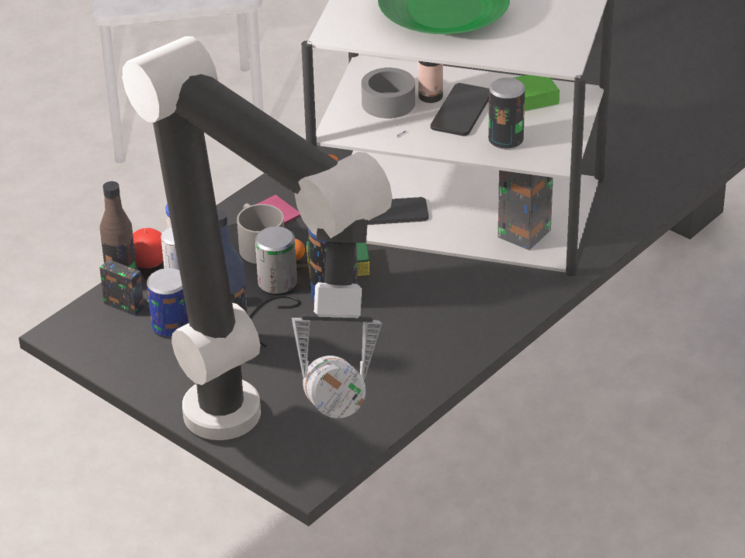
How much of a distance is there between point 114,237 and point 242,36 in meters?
2.17

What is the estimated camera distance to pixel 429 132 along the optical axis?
4.08m

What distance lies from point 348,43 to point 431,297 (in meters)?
0.50

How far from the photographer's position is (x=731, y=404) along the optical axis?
5.02m

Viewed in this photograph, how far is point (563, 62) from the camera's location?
386.0 centimetres

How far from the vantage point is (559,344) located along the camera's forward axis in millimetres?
5195

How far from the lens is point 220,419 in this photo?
3.75 meters

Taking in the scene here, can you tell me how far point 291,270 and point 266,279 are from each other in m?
0.05

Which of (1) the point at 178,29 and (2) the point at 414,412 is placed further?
(1) the point at 178,29

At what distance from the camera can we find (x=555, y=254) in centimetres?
413.3

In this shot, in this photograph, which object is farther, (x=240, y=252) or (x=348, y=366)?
(x=240, y=252)

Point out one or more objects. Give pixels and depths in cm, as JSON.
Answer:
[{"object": "can", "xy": [506, 113], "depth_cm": 397.4}, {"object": "bottle", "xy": [116, 229], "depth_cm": 398.8}]

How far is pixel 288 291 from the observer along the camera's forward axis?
406.6 centimetres

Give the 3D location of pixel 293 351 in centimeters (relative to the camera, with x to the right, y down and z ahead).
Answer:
(-14.3, 13.2, 394.0)

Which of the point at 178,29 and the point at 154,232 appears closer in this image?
the point at 154,232

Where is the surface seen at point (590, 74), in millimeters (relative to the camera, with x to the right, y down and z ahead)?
(465, -439, 4624)

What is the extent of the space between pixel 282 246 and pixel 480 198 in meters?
0.48

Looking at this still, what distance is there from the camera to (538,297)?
4.05m
